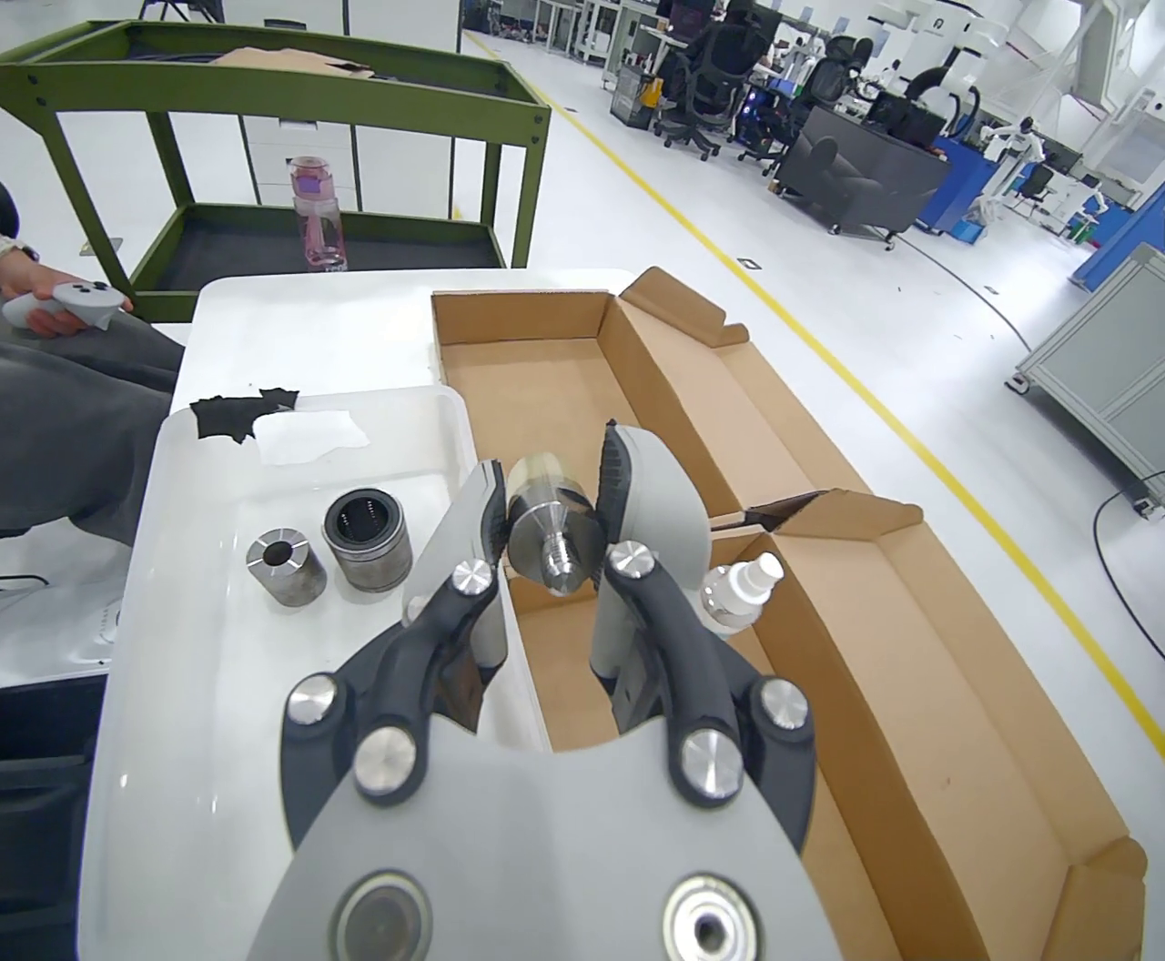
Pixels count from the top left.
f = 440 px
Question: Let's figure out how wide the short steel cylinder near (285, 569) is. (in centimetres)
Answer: I'd estimate 3.8 cm.

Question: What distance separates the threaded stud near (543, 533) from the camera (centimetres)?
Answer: That's 10.9 cm.

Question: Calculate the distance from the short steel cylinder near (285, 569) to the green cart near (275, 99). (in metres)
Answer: It's about 0.613 m.

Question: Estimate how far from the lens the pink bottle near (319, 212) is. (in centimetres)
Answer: The camera is 75.4 cm from the pink bottle near (319, 212).

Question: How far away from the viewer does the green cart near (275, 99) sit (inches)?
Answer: Roughly 20.4 in from the viewpoint.

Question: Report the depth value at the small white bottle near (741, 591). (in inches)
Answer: 10.0 in from the camera.

